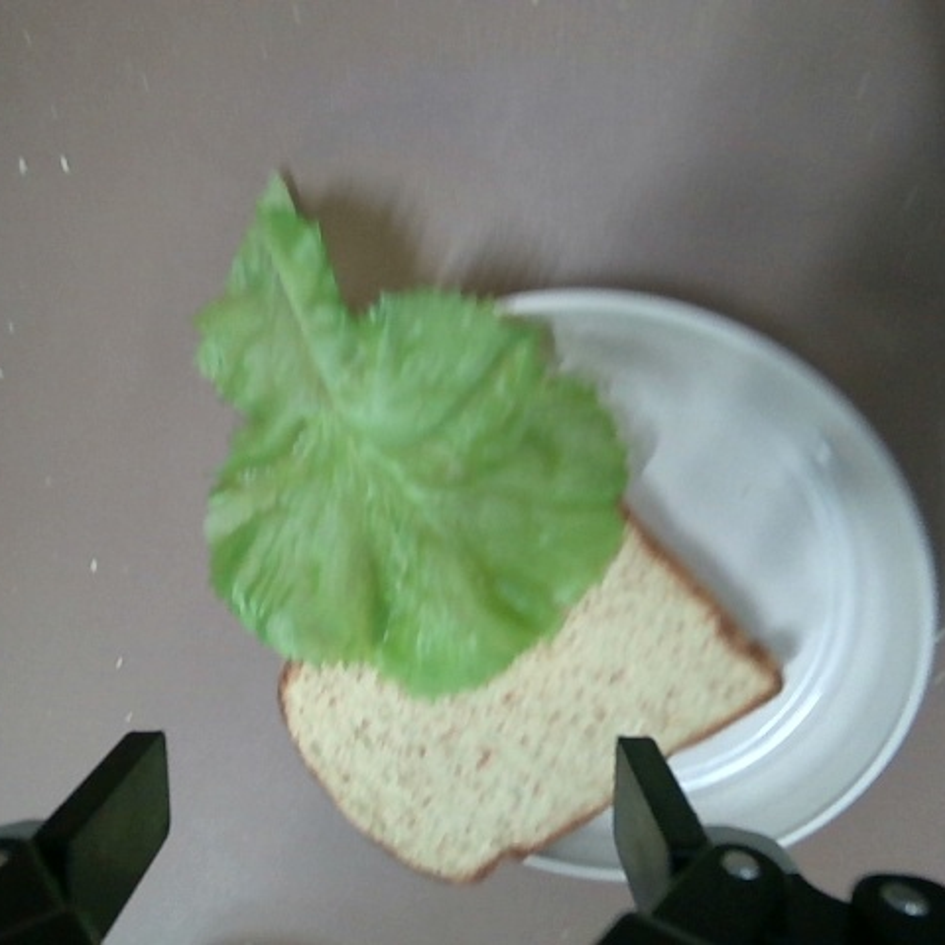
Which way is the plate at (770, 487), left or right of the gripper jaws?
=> Right.
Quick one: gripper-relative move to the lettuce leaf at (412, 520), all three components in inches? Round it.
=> 0 inches right, 2 inches up, 3 inches forward.
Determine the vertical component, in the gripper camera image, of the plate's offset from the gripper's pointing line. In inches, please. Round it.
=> 2 inches up.
